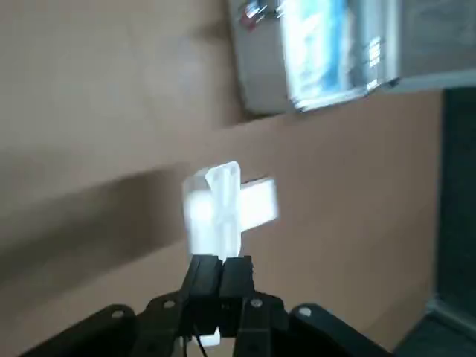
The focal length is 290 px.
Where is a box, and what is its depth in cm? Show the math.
Location: (259, 204)
Edge pixels: (259, 179), (259, 225)
Span in pixels = 225 - 179 = 46 px
Physical span ≈ 7.5 cm
Depth = focal length * physical span / span in pixels = 290 * 7.5 / 46 = 47.3 cm
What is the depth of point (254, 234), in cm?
49.8
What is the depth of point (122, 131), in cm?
35.9
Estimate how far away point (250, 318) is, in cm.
9.3
